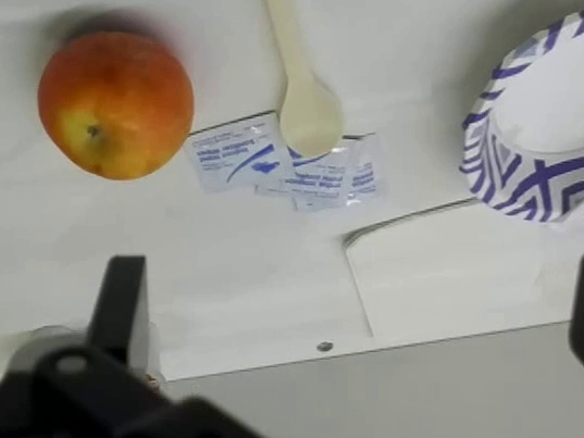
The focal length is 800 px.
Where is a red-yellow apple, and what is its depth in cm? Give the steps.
Pixel: (114, 97)
Edges: (38, 105), (193, 105)
Size in pixels = 193 - 38 = 155 px
True size: about 7.5 cm
Depth = focal length * true size / size in pixels = 800 * 7.5 / 155 = 38.7 cm
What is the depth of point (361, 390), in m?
0.604
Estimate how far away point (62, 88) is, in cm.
37.8
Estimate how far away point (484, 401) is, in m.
0.581
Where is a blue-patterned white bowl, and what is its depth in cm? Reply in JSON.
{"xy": [530, 184], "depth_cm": 47.4}
